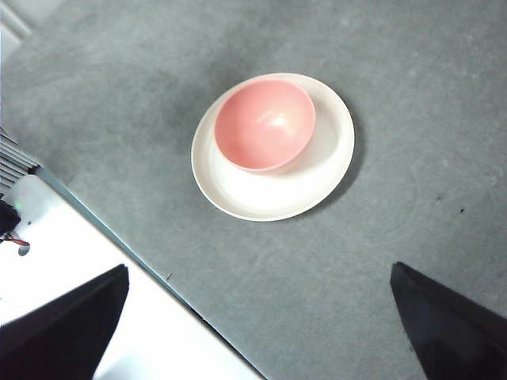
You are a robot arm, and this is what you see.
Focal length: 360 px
1. How wide must the gripper open to fit around the bowl? In cm, please.
11.9 cm
2. In this picture, how far from the camera is the bowl? In cm, please.
46.1 cm
3. What's the depth of the white plate in this frame? In cm, please.
42.5 cm
